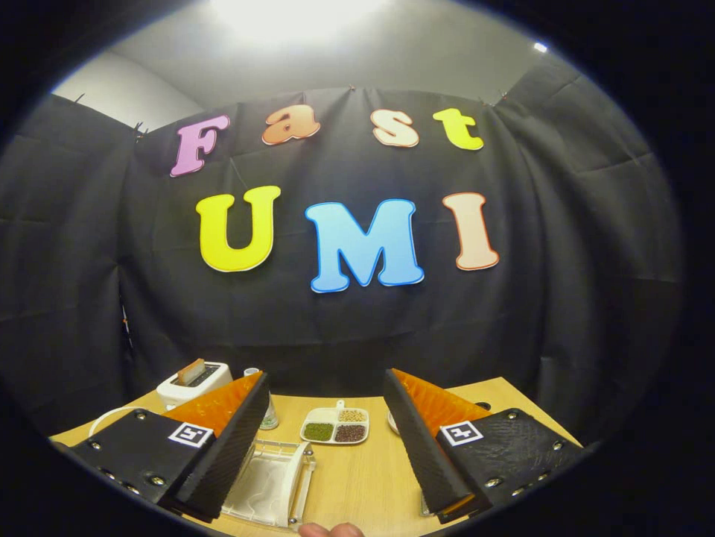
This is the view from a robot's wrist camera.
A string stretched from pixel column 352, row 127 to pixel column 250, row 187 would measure 44.7 centimetres.
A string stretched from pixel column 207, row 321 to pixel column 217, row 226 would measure 36.3 centimetres.
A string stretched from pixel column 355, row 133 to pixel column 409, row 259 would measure 55.1 centimetres.
